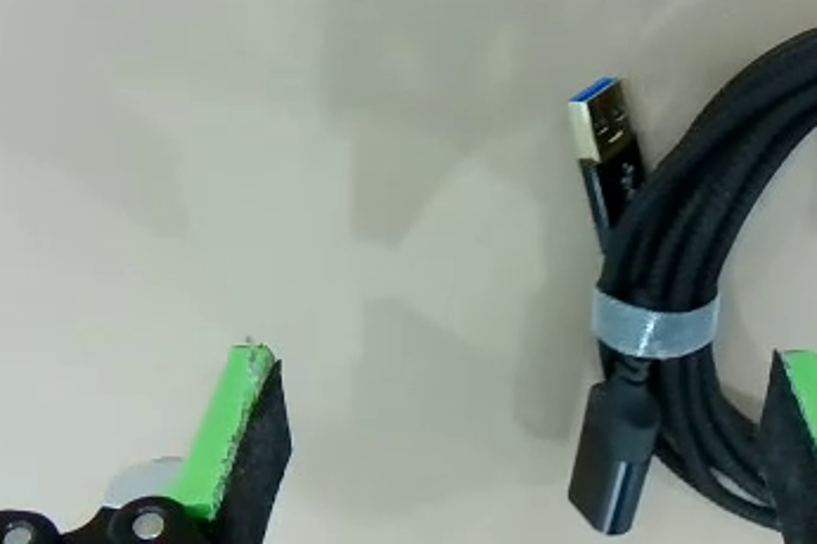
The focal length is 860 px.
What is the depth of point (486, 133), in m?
0.17
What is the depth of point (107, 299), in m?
0.18
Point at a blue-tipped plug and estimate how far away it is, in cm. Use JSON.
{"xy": [602, 136], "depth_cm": 15.9}
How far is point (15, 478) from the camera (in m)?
0.20
